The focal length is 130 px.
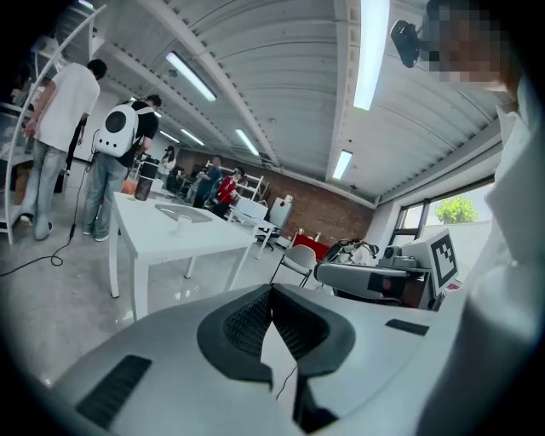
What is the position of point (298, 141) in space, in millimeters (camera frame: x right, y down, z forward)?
(675, -1985, 2956)

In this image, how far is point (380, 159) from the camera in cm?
205.8

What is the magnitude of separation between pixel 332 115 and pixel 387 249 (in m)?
2.553

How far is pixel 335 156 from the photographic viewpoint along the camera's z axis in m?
2.808

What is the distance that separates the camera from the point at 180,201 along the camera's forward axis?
13.795ft

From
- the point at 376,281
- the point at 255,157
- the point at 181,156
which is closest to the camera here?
the point at 376,281

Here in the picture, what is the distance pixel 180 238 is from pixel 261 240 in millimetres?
3457

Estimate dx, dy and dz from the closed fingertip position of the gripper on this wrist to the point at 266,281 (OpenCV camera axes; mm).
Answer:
(-100, 923, 1800)

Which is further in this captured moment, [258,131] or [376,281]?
[258,131]

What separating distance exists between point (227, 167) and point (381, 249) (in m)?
6.353

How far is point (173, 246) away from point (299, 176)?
4345mm

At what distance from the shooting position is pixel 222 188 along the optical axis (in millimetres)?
2107

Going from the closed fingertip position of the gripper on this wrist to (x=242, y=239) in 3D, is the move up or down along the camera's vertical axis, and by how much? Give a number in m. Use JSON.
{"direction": "down", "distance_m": 0.082}

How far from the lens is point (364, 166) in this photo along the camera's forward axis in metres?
2.563

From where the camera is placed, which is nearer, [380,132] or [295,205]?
[380,132]

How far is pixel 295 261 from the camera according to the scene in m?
1.728

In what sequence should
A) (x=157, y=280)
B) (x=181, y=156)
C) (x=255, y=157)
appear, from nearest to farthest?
(x=157, y=280) < (x=255, y=157) < (x=181, y=156)

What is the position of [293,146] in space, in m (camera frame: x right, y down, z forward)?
(0.587, -2.024, 3.232)

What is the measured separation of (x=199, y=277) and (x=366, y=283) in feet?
5.227

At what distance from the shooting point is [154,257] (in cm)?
30.6

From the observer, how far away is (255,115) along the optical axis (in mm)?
2521

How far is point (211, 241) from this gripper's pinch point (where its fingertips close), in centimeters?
56.9

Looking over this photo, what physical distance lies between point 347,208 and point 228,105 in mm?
4602

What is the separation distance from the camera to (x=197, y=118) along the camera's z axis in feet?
10.103

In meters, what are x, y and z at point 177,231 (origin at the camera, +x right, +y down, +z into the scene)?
(-0.378, 0.047, 0.448)

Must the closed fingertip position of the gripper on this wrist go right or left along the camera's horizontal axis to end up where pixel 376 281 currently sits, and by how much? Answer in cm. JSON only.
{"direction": "right", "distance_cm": 10.3}

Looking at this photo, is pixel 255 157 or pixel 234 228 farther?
pixel 255 157
